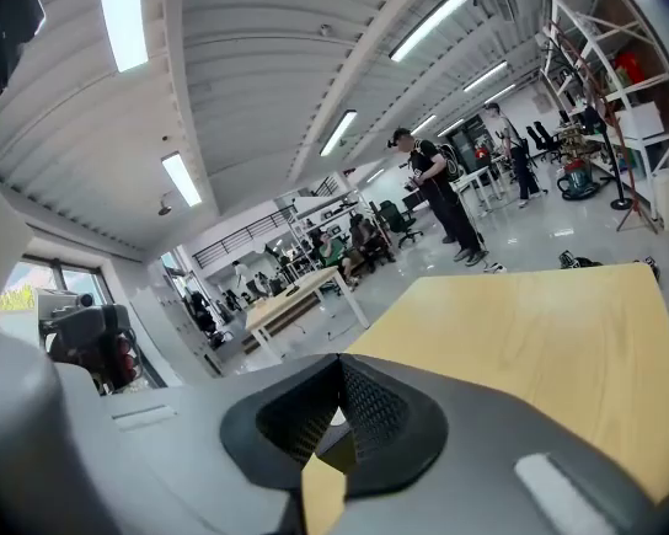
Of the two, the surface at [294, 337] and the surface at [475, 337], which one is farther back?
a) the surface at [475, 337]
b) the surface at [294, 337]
b) the surface at [294, 337]
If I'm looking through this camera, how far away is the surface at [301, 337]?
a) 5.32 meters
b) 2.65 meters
b) 2.65 meters
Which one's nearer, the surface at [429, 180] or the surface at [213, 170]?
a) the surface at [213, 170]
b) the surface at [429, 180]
b) the surface at [429, 180]
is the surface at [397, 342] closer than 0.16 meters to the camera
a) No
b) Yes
a) No
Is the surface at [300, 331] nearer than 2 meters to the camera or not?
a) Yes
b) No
b) No
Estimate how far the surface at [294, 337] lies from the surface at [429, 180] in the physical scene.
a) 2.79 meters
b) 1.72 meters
a) 2.79 meters
